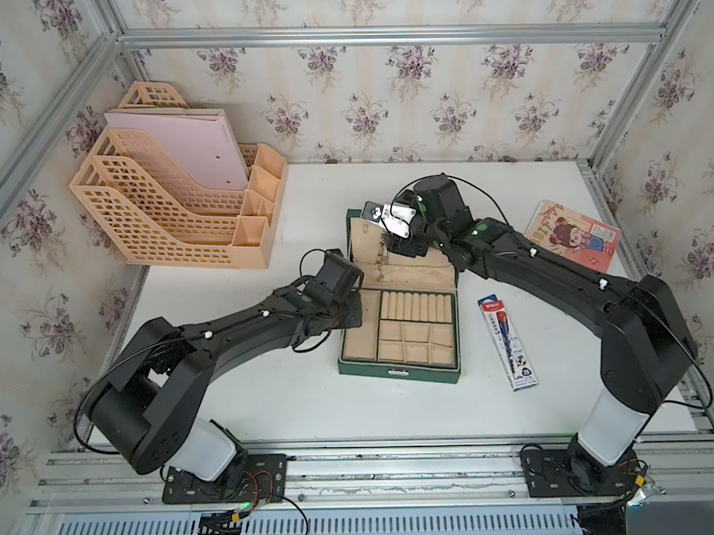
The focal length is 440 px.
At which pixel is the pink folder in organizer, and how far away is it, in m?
(207, 155), 0.970 m
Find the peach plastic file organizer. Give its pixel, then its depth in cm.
(133, 192), 95.9 cm
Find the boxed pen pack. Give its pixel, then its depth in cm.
(520, 375), 84.8 cm
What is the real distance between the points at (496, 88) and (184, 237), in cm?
85.2
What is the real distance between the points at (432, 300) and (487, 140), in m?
0.534
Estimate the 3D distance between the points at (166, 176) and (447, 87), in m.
0.711
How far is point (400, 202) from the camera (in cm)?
81.8
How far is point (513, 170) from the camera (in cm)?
123.1
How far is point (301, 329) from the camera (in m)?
0.615
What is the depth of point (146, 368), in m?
0.484
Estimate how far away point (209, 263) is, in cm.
99.6
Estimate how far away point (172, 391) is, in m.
0.434
